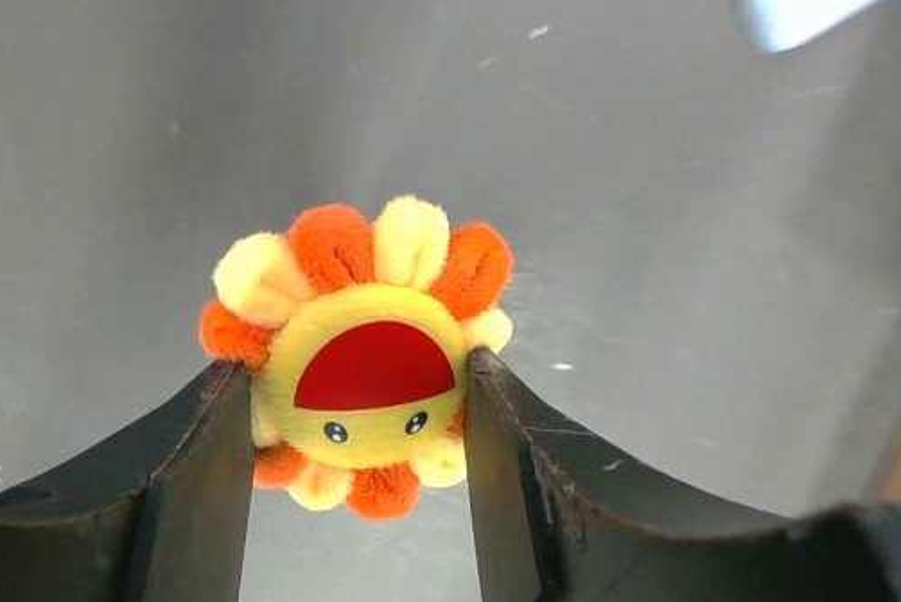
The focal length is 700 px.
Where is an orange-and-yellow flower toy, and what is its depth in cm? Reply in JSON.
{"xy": [352, 318], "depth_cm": 13.2}
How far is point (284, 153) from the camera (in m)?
0.206
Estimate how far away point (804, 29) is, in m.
0.210
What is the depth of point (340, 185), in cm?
21.0
